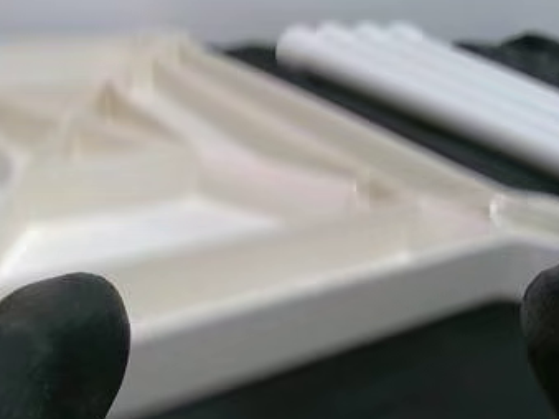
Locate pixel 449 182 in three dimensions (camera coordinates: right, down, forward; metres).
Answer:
(0.099, -0.015, 0.393)

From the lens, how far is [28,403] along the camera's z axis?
65 millimetres

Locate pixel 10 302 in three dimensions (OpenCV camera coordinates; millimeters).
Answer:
(-33, 12, 82)

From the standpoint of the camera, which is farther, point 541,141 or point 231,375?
point 541,141

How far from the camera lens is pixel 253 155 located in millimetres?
454

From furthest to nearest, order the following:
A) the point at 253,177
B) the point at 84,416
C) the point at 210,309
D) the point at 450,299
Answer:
the point at 253,177
the point at 450,299
the point at 210,309
the point at 84,416

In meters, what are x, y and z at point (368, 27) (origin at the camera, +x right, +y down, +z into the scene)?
(0.100, -0.202, 0.761)

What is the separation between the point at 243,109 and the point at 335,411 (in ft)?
1.081

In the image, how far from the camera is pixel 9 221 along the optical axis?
32.9cm

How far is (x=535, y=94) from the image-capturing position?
0.593 m

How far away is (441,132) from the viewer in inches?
21.93

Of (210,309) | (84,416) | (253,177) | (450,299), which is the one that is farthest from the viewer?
(253,177)

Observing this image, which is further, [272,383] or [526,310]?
[272,383]

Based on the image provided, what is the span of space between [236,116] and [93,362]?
0.435m

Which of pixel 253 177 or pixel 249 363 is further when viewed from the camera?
pixel 253 177

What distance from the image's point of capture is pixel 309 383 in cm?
23.9

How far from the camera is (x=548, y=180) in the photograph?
1.590ft

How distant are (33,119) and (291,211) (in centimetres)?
20.2

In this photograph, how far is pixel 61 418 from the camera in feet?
0.237

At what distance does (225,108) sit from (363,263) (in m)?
0.255

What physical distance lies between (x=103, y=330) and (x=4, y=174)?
1.077 feet

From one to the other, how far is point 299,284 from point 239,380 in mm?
40

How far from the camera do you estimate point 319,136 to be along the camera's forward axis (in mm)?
474
